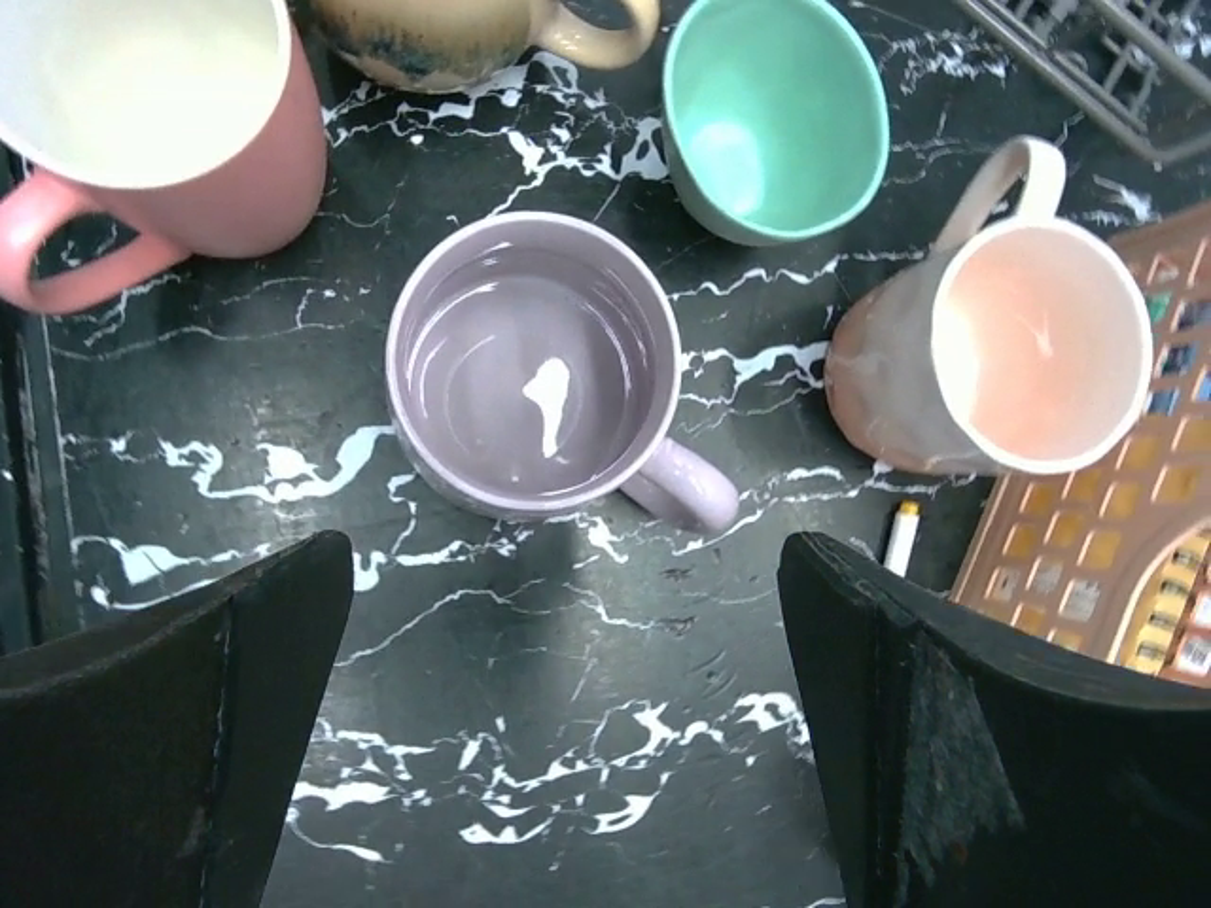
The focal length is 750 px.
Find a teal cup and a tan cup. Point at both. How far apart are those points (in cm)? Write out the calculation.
Teal cup: at (776, 103), depth ≈ 30.5 cm
Tan cup: at (998, 358), depth ≈ 28.5 cm
Gap across the image ≈ 13.5 cm
Depth gap = 30.5 - 28.5 = 2.0 cm
Straight-line distance = √(gap across the image² + depth gap²) = √(13.5² + 2.0²) = 13.6 cm
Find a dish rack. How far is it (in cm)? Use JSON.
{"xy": [1121, 57], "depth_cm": 35.9}
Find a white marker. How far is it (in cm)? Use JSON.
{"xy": [905, 519], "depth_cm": 32.8}
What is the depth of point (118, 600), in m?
0.28
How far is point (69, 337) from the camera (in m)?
0.28
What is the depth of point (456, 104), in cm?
30.6
